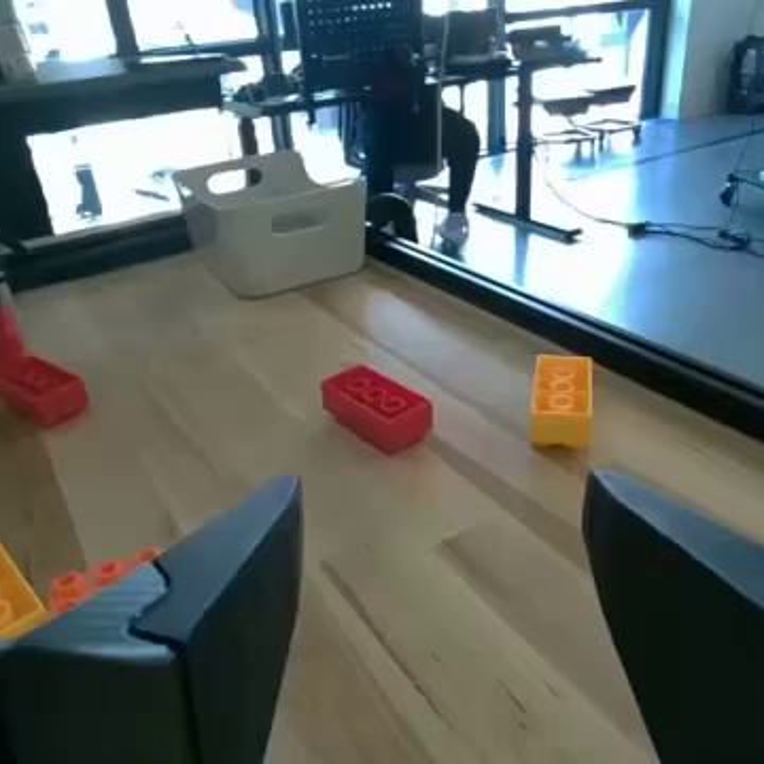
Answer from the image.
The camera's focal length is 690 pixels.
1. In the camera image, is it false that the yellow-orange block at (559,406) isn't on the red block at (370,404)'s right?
yes
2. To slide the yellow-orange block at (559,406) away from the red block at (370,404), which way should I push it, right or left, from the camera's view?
right
